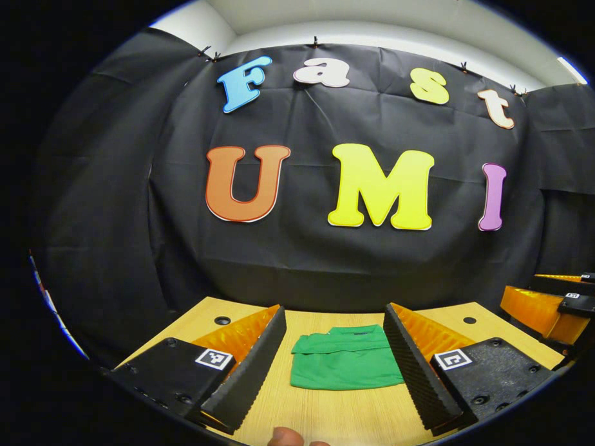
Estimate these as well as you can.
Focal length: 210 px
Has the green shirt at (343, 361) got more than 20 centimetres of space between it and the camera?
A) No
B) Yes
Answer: B
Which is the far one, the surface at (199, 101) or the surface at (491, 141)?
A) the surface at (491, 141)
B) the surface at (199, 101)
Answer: B
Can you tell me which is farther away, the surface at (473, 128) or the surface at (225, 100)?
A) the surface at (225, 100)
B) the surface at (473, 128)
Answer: A
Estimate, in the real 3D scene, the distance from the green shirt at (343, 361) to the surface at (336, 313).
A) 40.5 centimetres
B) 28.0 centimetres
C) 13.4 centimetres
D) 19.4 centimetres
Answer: B
